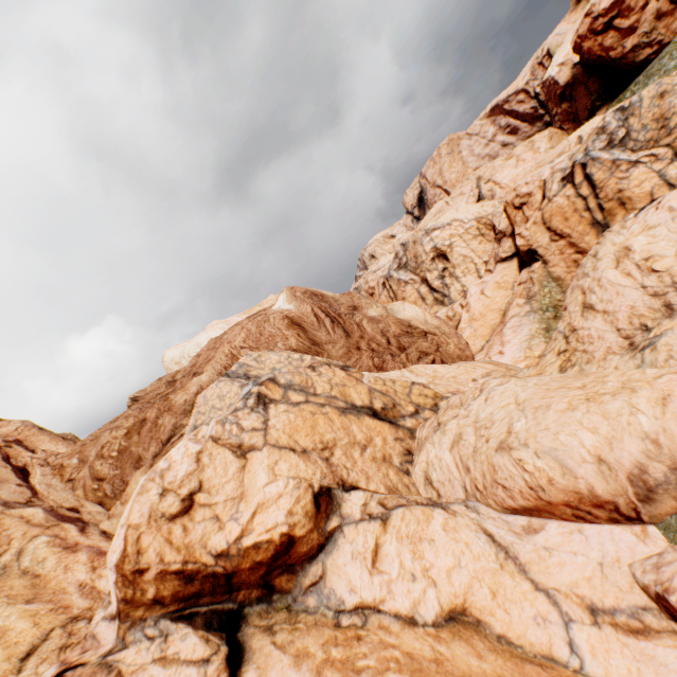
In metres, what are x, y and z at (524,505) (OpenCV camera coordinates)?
(3.52, 3.16, 6.39)

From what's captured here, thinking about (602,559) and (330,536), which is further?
(330,536)

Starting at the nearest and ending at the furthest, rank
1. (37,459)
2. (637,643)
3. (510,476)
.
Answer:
1. (637,643)
2. (510,476)
3. (37,459)

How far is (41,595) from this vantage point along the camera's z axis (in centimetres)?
825

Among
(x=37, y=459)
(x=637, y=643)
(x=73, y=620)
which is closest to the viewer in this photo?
(x=637, y=643)

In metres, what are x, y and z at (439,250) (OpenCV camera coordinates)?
(12.23, -10.67, 41.23)

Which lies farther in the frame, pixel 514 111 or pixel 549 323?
pixel 514 111

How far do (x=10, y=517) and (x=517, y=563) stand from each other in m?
14.0

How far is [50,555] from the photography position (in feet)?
31.0

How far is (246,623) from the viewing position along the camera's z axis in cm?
696

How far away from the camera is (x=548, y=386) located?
754 centimetres

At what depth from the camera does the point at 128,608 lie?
6.91m

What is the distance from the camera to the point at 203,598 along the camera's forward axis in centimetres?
720

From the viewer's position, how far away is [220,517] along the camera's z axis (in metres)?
7.54

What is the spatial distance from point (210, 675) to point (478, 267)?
40257mm

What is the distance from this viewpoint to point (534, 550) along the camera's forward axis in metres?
5.93

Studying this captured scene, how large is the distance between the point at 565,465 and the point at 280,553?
5.75m

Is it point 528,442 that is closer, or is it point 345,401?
point 528,442

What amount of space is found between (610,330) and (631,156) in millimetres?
18195

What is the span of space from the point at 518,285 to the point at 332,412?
21278 millimetres

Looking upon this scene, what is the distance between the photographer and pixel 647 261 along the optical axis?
7.25 metres

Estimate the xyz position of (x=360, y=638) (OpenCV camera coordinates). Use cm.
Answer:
(39, 527, 594)

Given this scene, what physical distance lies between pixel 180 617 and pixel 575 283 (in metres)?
11.9
